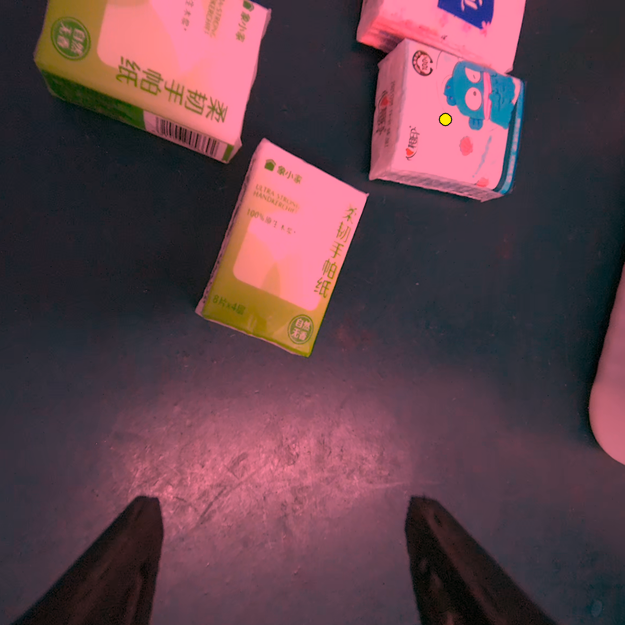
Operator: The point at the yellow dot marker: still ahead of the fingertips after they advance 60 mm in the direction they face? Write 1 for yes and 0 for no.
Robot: 1
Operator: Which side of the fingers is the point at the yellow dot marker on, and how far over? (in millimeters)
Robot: 72 mm to the right
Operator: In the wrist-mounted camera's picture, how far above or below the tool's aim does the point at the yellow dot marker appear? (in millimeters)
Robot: 88 mm up
